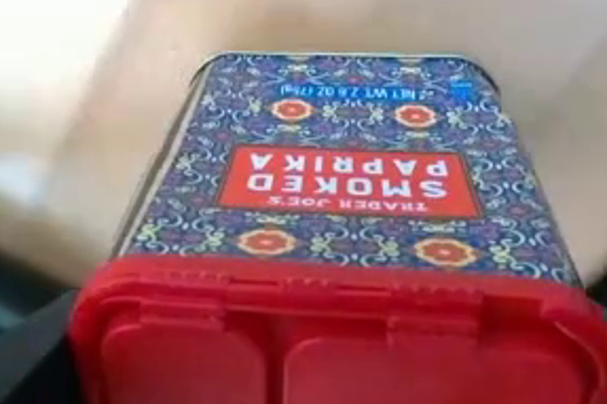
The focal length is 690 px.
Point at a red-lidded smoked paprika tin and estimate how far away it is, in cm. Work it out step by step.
Pixel: (341, 290)
Endpoints: (102, 266), (603, 321)
Apparent size = √((603 - 102)² + (321 - 266)²) = 504 px
True size ≈ 5.9 cm
Distance from the camera = focal length · true size / apparent size = 690 · 5.9 / 504 = 8.1 cm
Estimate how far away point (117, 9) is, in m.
0.16
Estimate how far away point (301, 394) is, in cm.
8.6
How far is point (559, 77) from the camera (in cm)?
16.0
